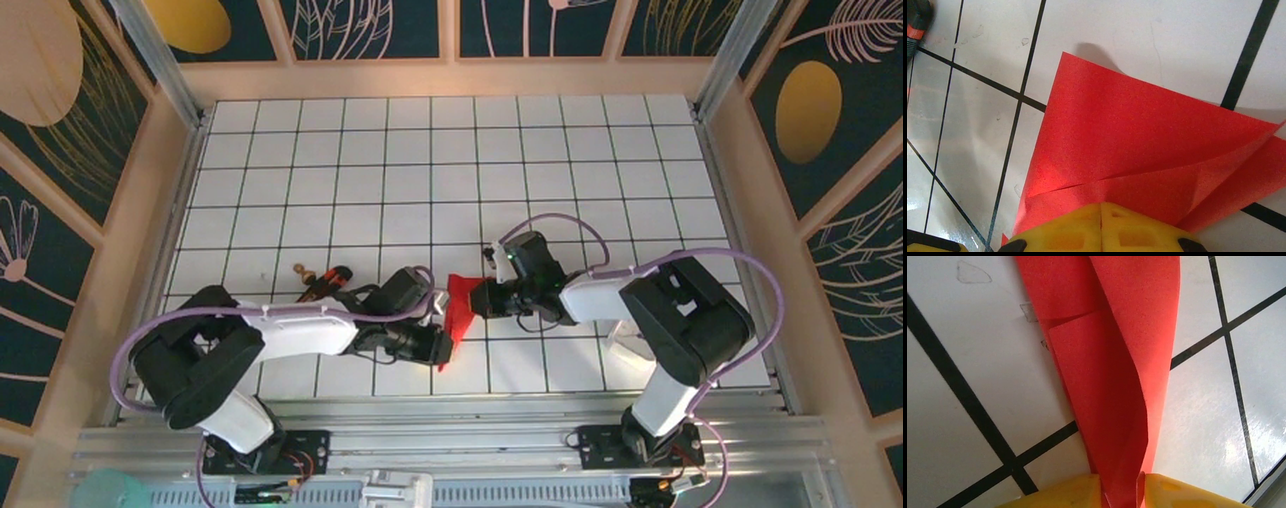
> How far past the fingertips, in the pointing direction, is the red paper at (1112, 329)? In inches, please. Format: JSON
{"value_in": 0.6}
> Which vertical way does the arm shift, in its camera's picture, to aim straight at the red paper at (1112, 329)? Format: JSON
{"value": "up"}
